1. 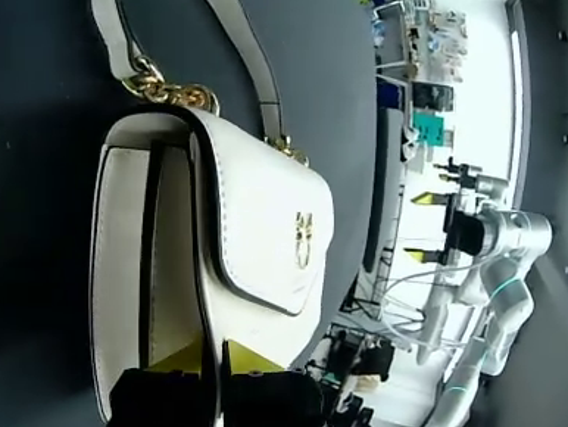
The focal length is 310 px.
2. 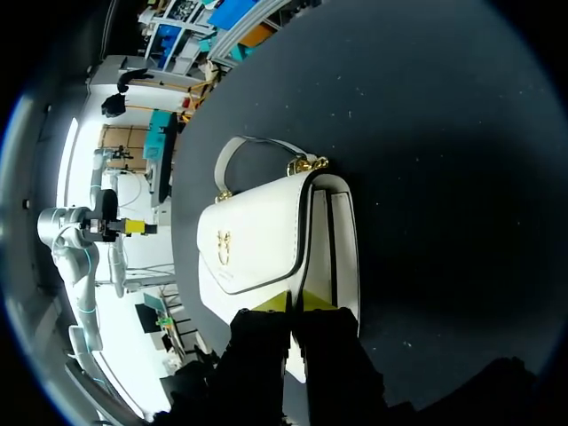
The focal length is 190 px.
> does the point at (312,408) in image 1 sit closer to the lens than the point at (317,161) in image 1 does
Yes.
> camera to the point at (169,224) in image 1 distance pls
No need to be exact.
10 cm.
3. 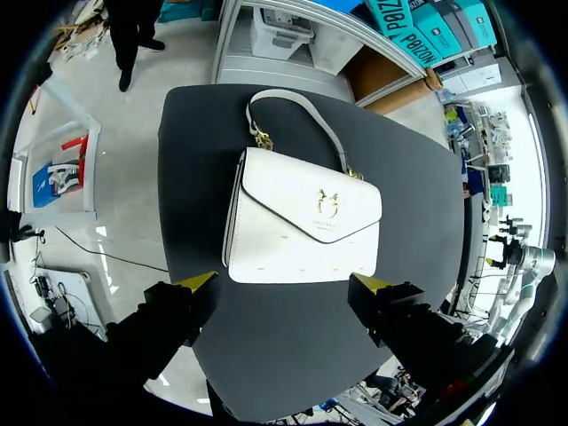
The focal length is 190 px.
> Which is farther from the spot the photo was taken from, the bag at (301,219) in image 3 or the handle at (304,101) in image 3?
The handle.
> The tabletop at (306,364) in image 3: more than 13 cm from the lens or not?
Yes.
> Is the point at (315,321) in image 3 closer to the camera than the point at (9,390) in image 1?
No.
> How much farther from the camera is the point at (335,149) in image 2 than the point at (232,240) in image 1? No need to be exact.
5 cm.
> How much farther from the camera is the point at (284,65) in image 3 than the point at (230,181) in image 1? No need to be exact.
85 cm.
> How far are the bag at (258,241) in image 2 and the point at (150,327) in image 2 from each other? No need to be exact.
362 cm.
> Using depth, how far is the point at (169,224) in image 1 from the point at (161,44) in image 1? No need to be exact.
10 cm.
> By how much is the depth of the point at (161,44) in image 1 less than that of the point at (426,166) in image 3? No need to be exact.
28 cm.
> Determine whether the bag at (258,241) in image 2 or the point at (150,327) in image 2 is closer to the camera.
The bag at (258,241) in image 2.
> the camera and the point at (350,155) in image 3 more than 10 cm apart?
Yes.
